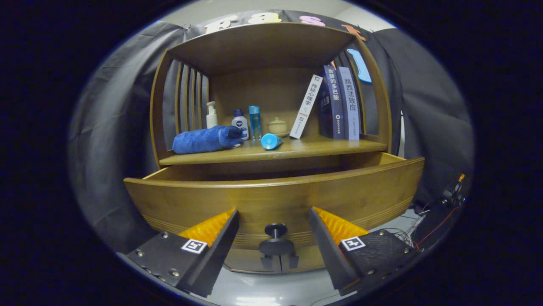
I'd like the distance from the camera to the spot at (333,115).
About 356 mm

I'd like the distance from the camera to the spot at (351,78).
About 286 mm

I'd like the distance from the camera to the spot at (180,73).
About 280 mm

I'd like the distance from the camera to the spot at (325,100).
About 391 mm

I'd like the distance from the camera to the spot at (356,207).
About 144 mm

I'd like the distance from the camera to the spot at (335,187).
About 137 mm

